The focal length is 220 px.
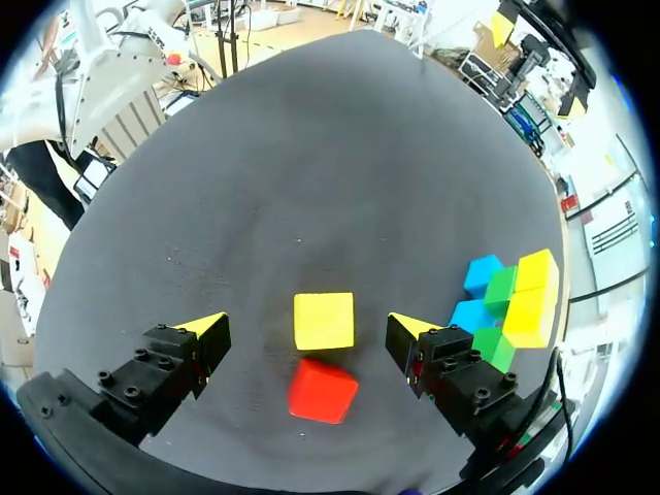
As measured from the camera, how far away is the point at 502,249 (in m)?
0.175

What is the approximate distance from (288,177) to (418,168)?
0.121 m

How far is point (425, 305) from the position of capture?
0.473ft

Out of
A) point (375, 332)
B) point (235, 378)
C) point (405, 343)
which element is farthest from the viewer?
point (375, 332)

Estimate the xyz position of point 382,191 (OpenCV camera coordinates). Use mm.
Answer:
(52, -40, 166)

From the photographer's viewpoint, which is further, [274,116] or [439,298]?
[274,116]

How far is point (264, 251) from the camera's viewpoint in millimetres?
139

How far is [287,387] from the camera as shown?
0.376 feet

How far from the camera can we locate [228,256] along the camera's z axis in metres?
0.134

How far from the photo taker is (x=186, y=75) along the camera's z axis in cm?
106.4

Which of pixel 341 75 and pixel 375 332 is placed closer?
pixel 375 332

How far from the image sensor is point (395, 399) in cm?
12.0

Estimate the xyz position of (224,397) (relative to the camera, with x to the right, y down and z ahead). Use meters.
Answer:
(-0.060, 0.102, 0.105)

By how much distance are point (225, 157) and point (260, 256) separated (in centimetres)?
8.7

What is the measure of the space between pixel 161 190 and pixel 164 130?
0.245 ft

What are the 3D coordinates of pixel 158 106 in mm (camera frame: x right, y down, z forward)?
(-367, -312, 332)

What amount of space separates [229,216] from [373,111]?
0.179 meters

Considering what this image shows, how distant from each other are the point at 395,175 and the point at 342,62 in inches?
7.91

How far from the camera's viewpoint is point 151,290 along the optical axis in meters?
0.117

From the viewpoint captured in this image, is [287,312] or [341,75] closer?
[287,312]

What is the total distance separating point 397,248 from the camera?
0.505 ft

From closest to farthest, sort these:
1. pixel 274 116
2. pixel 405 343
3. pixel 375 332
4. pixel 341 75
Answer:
pixel 405 343 < pixel 375 332 < pixel 274 116 < pixel 341 75

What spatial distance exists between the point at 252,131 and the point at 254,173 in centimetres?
4.7
